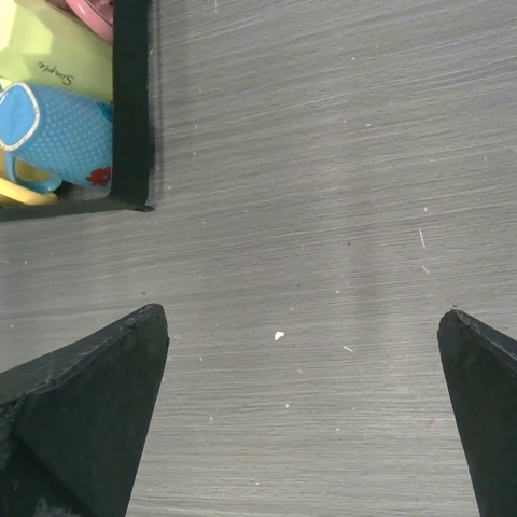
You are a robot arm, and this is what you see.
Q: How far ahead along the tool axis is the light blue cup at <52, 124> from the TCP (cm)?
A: Roughly 23.5 centimetres ahead of the tips.
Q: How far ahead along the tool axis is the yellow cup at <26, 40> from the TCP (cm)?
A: Roughly 29.1 centimetres ahead of the tips.
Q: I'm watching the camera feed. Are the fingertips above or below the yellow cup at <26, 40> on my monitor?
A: The fingertips appear below the yellow cup at <26, 40> in the picture.
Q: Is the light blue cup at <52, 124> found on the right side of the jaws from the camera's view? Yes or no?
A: no
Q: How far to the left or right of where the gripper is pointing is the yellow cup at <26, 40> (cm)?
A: Roughly 22.3 centimetres to the left.
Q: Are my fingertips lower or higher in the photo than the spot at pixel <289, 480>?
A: The fingertips are higher in the photo.
